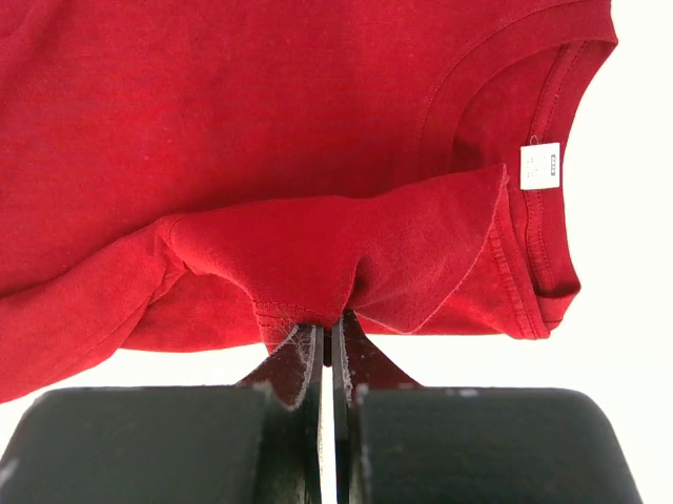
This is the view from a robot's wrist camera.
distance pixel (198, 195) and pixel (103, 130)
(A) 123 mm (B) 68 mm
B
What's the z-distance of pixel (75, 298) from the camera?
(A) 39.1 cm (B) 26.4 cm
B
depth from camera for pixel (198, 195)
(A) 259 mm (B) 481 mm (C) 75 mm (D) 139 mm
A
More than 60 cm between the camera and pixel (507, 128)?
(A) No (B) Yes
A
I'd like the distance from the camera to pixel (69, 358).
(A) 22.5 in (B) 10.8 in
B
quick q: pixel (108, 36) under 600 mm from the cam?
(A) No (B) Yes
B
